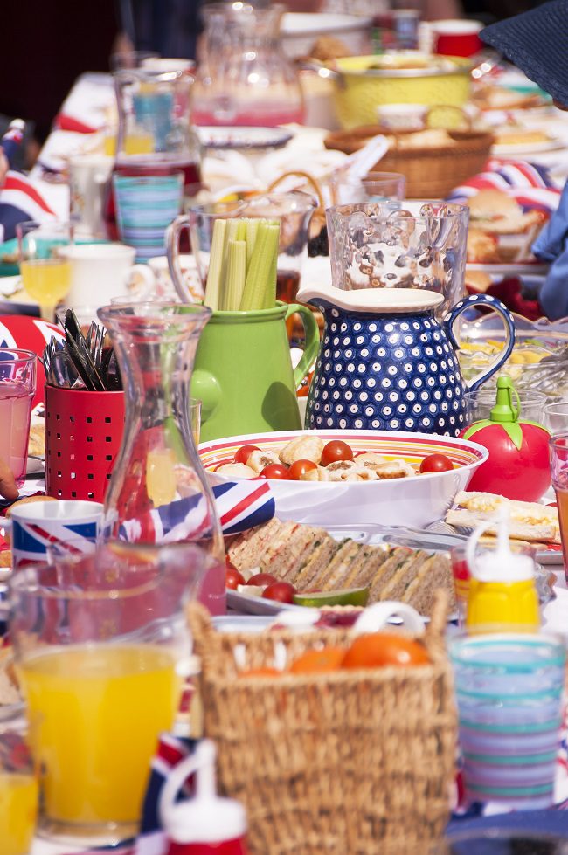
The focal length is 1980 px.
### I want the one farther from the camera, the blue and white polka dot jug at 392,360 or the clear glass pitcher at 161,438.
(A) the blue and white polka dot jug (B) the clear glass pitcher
(A) the blue and white polka dot jug

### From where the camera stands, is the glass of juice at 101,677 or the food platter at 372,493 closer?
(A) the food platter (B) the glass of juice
(B) the glass of juice

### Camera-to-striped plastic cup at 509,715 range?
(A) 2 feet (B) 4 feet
(B) 4 feet

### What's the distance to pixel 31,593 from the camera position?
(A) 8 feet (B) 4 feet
(B) 4 feet

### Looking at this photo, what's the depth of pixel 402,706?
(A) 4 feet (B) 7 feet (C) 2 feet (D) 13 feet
(A) 4 feet

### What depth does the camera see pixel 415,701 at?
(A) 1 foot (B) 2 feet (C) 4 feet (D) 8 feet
(C) 4 feet

